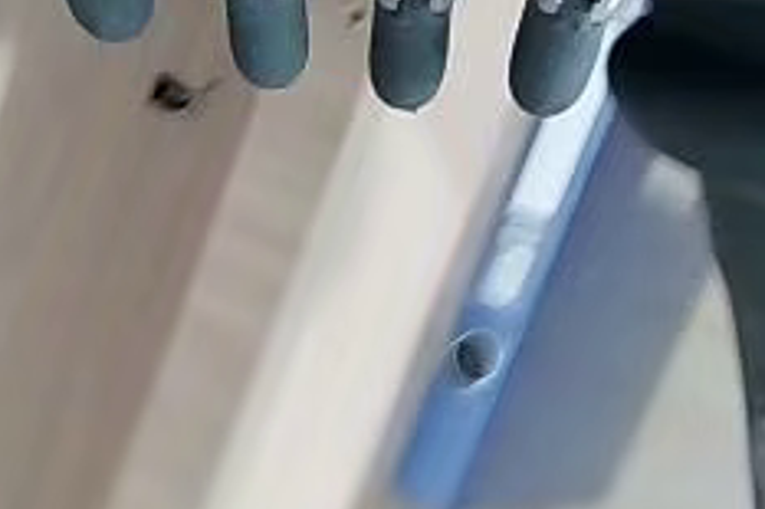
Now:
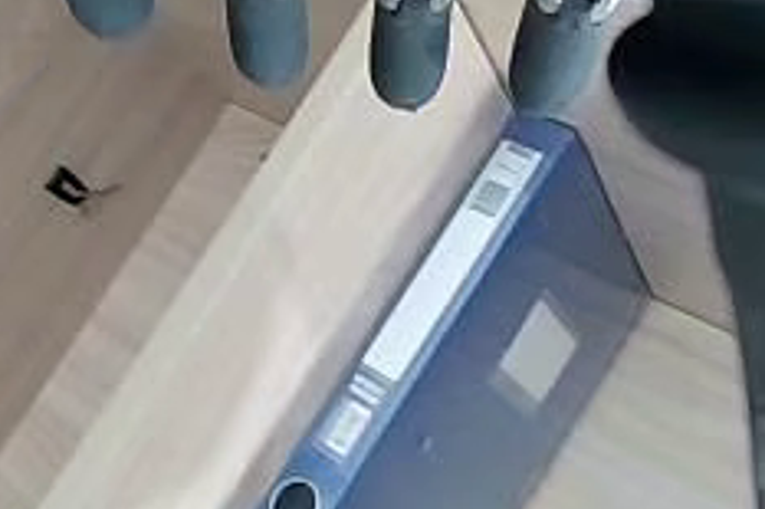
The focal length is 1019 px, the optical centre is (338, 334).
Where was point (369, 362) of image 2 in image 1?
[520, 202]
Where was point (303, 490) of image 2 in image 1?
[483, 339]
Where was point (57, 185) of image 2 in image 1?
[161, 93]
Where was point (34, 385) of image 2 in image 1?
[181, 295]
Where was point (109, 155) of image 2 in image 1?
[204, 55]
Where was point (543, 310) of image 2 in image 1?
hidden
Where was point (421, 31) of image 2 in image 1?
on the gripper
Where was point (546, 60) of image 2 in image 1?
on the gripper
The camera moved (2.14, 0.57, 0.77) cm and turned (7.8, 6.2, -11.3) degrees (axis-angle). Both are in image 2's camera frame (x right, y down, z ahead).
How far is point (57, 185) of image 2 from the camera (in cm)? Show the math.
In image 1: (161, 93)
Lens distortion: small
Corrected for the turn = (161, 93) rotated by (-7.8, -6.2, 11.3) degrees = (89, 191)
Parallax in x = 89 − 57 = 32 px
Pixels from centre = 89 − 338 = -249 px
Depth = (focal length × move right − pixels from centre × move ahead) / parallax = (1019 × 2.14 − (-249) × 0.77) / 32 = (2180.66 − (-191.73)) / 32 = 2372.39 / 32 = 74.1 cm
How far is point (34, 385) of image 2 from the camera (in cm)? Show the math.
In image 1: (181, 295)
Lens distortion: small
Corrected for the turn = (181, 295) rotated by (-7.8, -6.2, 11.3) degrees = (63, 392)
Parallax in x = 63 − 34 = 29 px
Pixels from centre = 63 − 338 = -275 px
Depth = (focal length × move right − pixels from centre × move ahead) / parallax = (1019 × 2.14 − (-275) × 0.77) / 29 = (2180.66 − (-211.75)) / 29 = 2392.41 / 29 = 82.5 cm
